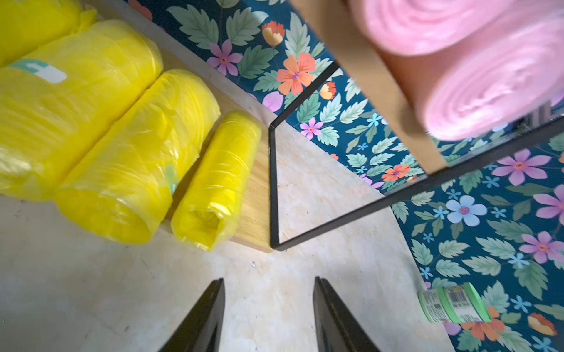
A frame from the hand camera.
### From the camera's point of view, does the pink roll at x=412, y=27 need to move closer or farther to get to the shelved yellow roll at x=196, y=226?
farther

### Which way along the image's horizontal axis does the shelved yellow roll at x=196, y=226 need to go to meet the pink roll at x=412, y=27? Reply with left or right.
right

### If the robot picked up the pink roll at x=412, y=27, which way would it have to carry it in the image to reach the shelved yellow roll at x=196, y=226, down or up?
down

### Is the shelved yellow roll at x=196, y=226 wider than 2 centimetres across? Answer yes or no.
yes

